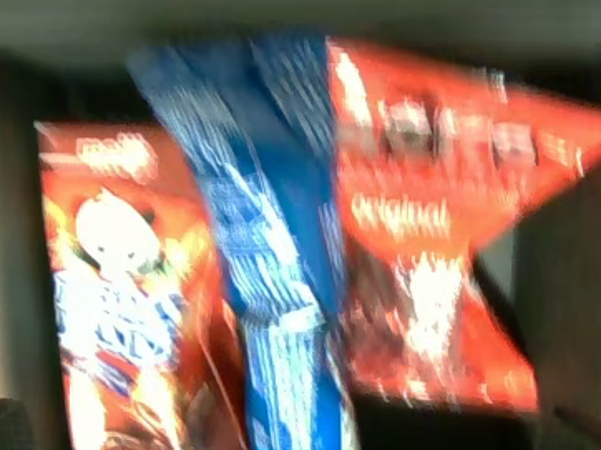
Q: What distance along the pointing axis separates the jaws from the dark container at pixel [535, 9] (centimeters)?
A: Roughly 8.9 cm.
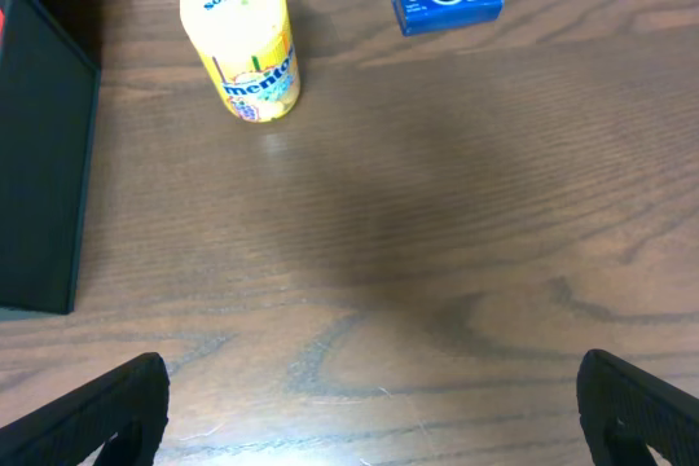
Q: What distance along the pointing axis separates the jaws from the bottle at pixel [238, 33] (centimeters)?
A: Roughly 16.9 cm.
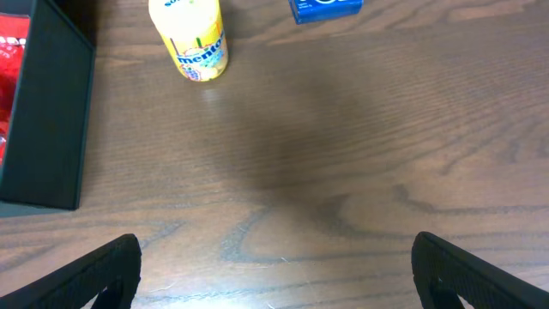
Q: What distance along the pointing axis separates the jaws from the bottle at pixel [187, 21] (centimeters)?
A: Roughly 16.9 cm.
